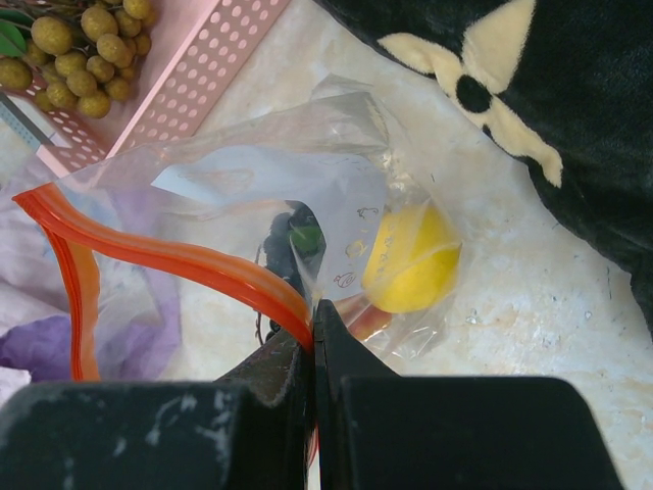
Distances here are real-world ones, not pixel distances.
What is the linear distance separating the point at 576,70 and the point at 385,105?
16.4 cm

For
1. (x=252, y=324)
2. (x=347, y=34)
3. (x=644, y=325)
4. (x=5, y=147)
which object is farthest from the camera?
(x=5, y=147)

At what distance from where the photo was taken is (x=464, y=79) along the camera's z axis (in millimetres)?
272

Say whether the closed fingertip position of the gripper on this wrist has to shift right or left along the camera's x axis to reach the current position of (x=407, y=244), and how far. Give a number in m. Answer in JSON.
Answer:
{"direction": "right", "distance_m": 0.056}

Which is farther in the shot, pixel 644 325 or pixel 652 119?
pixel 644 325

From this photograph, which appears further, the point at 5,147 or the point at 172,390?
the point at 5,147

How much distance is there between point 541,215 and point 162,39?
37.9 cm

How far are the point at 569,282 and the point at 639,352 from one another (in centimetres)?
6.9

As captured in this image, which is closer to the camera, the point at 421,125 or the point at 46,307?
the point at 421,125

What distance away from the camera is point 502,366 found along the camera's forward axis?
0.318 metres

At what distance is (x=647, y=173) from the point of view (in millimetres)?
201

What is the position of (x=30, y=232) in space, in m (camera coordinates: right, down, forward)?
(-0.296, -0.016, 0.395)

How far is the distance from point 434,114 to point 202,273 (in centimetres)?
27.9

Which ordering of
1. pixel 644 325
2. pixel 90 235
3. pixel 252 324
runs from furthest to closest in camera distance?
pixel 252 324 → pixel 644 325 → pixel 90 235

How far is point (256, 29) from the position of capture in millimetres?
342

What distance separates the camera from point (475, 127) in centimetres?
31.6

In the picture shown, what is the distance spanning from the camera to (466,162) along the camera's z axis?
12.57 inches

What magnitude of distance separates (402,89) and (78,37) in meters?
0.279

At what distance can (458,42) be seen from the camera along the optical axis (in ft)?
0.819

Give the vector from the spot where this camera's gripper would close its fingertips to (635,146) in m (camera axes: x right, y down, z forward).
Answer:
(0.155, -0.070, 0.044)

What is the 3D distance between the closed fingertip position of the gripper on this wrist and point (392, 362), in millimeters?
213

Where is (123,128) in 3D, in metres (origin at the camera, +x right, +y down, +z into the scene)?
(-0.205, -0.122, 0.401)

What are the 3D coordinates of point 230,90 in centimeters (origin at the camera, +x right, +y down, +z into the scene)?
(-9.0, -14.8, 37.2)

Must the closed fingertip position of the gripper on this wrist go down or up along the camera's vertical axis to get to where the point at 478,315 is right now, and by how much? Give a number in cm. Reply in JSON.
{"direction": "down", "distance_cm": 3.4}

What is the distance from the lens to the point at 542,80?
0.209 metres

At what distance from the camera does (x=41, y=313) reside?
37.4 cm

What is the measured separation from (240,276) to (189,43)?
0.844 feet
